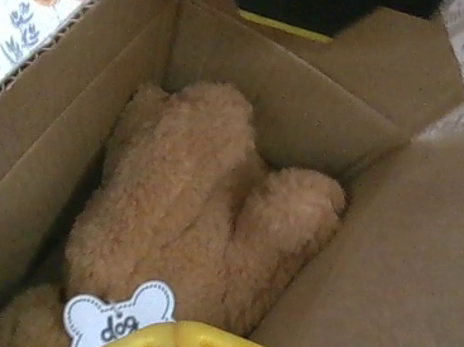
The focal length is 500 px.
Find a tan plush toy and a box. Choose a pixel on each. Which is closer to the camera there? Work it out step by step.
Tan plush toy: pixel (189, 212), depth ~ 24.0 cm
Box: pixel (422, 307), depth ~ 15.3 cm
Comparison: 15.3 < 24.0
Closer: box
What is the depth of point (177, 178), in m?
0.233
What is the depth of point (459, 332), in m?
0.137
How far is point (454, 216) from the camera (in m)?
0.169
